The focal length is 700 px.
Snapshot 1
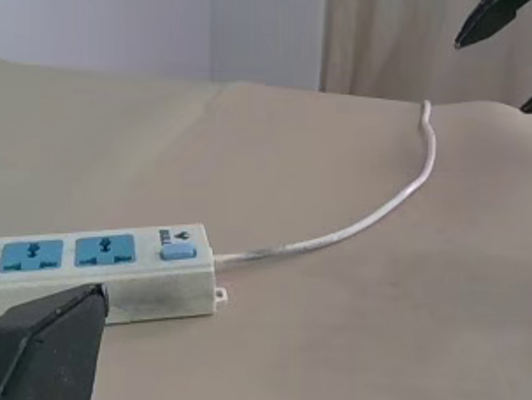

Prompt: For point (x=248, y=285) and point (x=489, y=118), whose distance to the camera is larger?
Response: point (x=489, y=118)

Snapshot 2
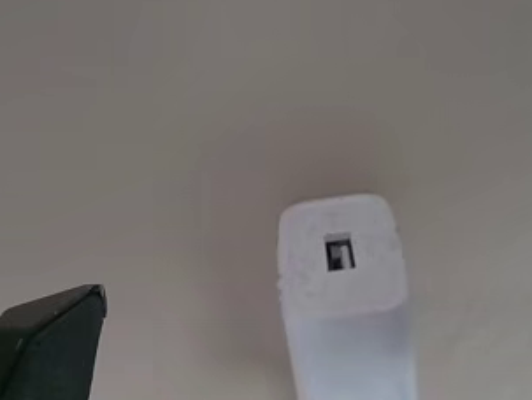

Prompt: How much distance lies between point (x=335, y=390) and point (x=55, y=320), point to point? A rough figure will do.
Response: 2 in

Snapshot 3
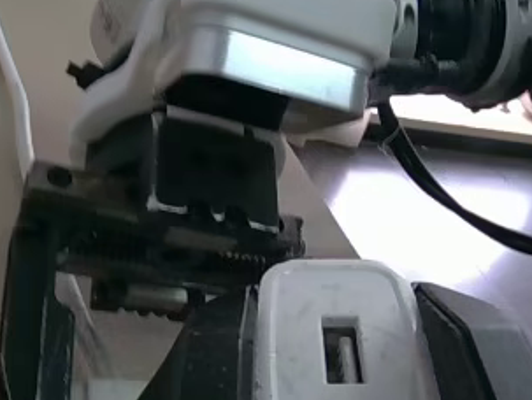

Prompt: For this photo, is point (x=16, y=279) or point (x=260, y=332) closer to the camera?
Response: point (x=260, y=332)

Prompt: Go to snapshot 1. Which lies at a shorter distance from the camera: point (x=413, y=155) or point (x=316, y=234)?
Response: point (x=316, y=234)

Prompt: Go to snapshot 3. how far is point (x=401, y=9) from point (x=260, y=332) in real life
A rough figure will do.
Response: 8 in

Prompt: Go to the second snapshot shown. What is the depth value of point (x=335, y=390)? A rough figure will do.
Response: 5 in

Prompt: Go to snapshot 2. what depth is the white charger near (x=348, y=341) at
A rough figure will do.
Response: 4 in

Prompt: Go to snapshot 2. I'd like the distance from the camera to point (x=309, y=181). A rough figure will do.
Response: 5 in

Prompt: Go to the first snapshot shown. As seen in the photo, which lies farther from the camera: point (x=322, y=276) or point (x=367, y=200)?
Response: point (x=367, y=200)

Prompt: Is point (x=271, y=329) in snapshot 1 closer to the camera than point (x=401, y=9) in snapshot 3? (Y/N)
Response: N

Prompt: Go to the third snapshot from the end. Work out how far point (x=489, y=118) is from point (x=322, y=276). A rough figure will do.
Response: 14 in

